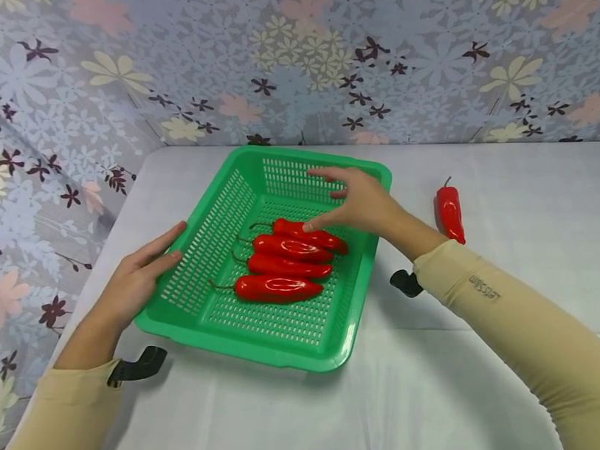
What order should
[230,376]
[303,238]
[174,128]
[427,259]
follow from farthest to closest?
1. [174,128]
2. [303,238]
3. [230,376]
4. [427,259]

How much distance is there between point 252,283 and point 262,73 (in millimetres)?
359

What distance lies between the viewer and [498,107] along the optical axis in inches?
23.25

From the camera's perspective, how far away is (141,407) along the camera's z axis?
1.576ft

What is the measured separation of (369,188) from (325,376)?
0.282 meters

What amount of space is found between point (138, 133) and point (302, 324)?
532 mm

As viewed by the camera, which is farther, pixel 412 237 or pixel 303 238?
pixel 303 238

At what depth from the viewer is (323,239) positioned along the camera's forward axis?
22.05 inches

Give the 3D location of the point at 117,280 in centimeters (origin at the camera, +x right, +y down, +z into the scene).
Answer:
(-21.2, 7.1, 44.0)

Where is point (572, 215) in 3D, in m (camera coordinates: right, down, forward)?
(0.472, -0.017, 0.574)

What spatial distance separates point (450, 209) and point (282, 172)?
11.36 inches

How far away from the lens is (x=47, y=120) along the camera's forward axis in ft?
1.966

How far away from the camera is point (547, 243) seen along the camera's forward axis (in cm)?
54.3

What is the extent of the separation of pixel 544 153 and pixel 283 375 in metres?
0.664

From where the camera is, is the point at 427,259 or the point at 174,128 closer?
the point at 427,259

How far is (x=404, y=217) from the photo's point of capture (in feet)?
1.269

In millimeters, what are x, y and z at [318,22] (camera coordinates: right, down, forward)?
(25, -299, 471)

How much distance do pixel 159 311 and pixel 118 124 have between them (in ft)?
1.447

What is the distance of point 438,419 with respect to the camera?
0.423 metres

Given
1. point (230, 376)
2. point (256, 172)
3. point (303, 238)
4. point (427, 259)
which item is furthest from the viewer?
point (256, 172)

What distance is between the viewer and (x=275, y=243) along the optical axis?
0.561m

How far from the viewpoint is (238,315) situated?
0.541m

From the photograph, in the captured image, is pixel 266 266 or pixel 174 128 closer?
pixel 266 266
